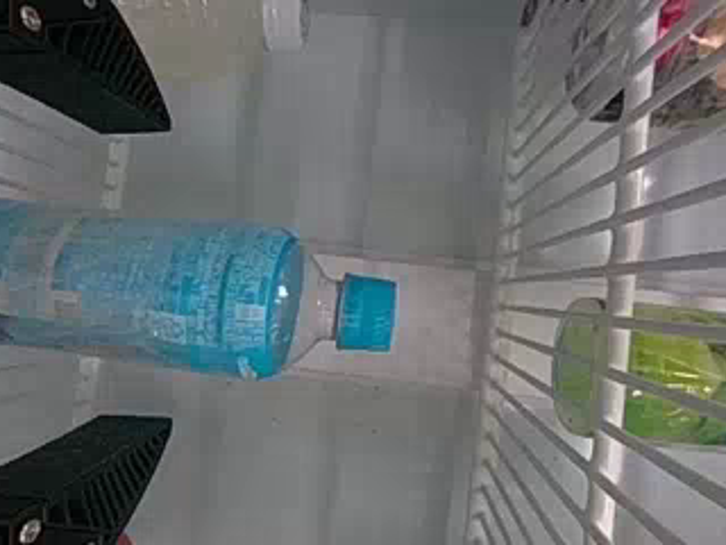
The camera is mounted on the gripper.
measured depth of the blue-capped bottle at (171, 296) (inches) = 7.0
range to the point at (416, 139) (inches) = 14.3
3D distance between the blue-capped bottle at (171, 296) and the point at (613, 493) (inches) = 6.3
